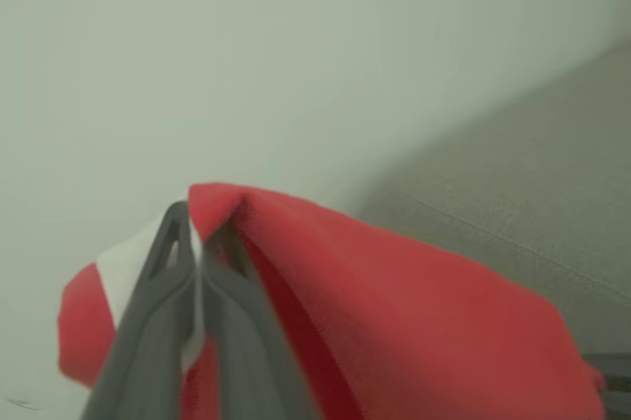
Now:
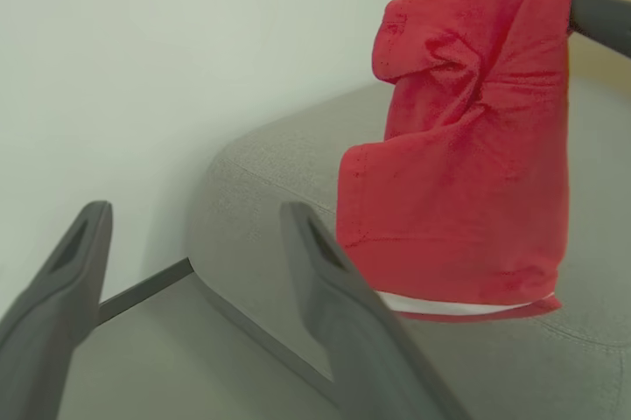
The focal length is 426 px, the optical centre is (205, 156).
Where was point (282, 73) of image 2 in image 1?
[450, 82]
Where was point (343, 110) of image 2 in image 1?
[529, 118]
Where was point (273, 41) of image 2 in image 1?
[439, 51]
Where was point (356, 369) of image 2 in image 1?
on the gripper
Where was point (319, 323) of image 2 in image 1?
on the gripper
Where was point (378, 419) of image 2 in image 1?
on the gripper
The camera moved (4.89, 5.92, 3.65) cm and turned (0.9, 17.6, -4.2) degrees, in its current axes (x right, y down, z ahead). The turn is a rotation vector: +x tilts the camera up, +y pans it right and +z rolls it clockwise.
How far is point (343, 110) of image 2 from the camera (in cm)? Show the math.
Same point in image 1: (529, 118)
Lens distortion: too large to triangulate
Depth by eye ≈ 74.2 cm
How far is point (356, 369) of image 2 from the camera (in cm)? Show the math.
Same point in image 1: it moves with the camera, so can't triangulate
Depth by eye ≈ 6.9 cm
